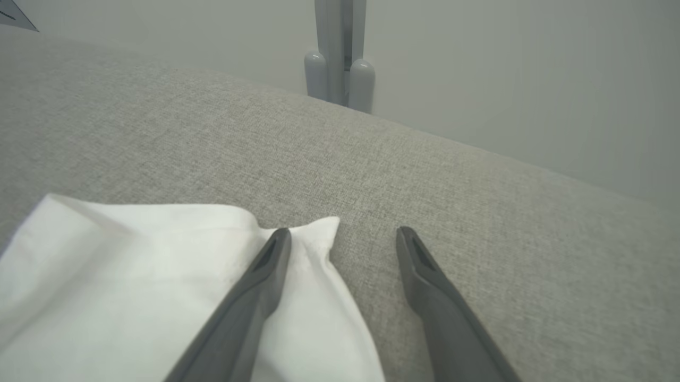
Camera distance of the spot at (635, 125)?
It's roughly 276 mm from the lens.
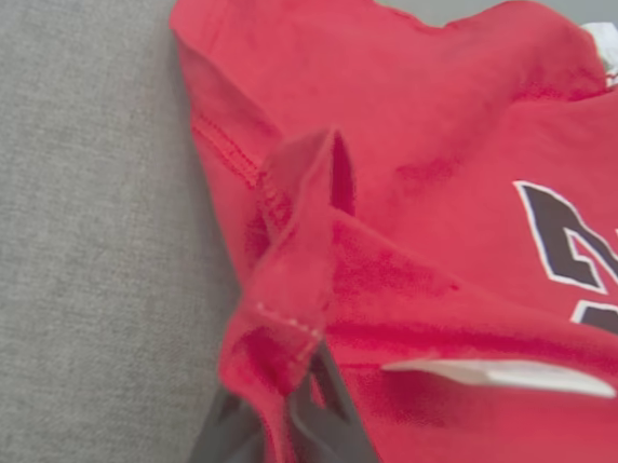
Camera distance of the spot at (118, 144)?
It's roughly 168 mm from the lens.
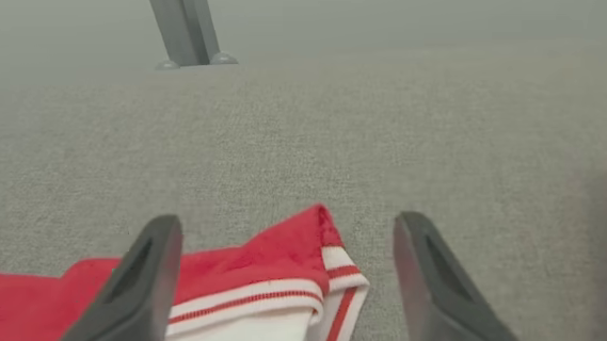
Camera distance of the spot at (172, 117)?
It's roughly 338 mm from the lens.
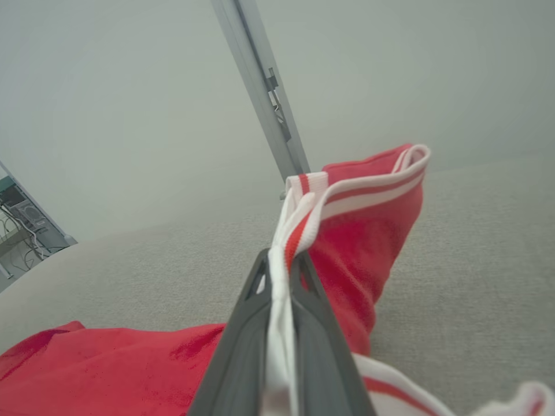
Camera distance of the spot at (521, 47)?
It's roughly 465 mm from the lens.
